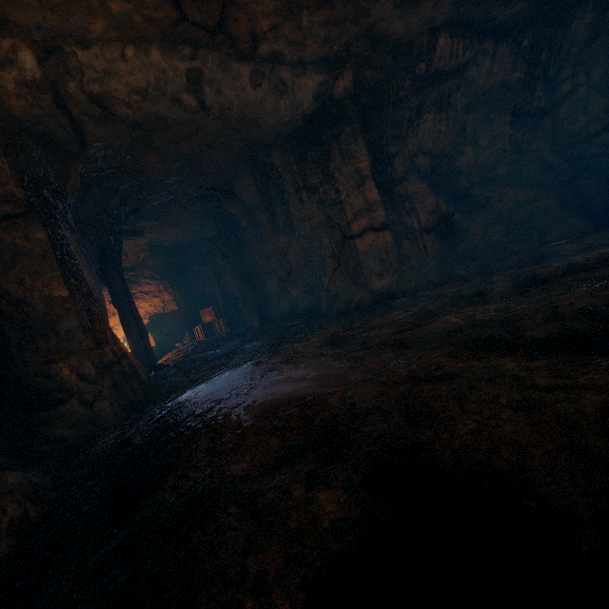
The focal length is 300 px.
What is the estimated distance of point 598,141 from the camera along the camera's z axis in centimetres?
852

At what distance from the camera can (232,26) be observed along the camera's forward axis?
4844 mm

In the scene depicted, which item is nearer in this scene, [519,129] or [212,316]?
[519,129]

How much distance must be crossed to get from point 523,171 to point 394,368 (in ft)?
31.3

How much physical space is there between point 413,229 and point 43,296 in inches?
284

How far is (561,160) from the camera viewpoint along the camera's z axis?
887 centimetres

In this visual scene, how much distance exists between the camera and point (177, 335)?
44.0 ft

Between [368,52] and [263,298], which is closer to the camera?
[368,52]

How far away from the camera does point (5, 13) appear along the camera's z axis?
3643 mm

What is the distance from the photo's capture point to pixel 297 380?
310cm

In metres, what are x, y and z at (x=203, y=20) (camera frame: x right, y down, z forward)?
(-1.53, -4.29, 4.60)

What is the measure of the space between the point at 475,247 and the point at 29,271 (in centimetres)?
903

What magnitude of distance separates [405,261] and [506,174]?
494 centimetres

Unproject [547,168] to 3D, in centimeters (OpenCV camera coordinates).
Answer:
(726, -405, 909)

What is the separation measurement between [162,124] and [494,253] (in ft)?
25.7

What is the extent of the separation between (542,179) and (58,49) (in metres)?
11.4

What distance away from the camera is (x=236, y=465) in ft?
6.42

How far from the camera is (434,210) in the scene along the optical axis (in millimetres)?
7684

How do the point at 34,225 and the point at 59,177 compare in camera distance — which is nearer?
the point at 34,225

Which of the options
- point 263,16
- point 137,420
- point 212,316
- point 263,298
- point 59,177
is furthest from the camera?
point 212,316

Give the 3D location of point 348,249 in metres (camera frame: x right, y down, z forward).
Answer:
(1.01, -1.25, 6.93)

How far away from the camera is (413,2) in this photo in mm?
5426

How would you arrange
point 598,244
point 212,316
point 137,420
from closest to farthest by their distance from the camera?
point 137,420
point 598,244
point 212,316
